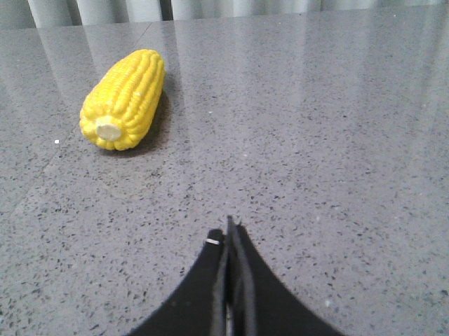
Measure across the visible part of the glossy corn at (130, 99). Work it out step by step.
Real size ≈ 4.9 cm
Edges: (95, 86), (155, 109)
Size in the image = √((155 - 95)² + (109 - 86)²) = 64 px
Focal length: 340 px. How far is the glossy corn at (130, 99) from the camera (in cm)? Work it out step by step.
Depth = focal length × real size / size in the image = 340 × 4.9 / 64 = 26.0 cm
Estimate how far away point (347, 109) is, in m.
0.309
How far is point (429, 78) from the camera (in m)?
0.357
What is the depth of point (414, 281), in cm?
16.1
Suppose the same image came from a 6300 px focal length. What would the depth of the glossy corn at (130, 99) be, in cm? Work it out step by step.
Depth = focal length × real size / size in the image = 6300 × 4.9 / 64 = 482.3 cm
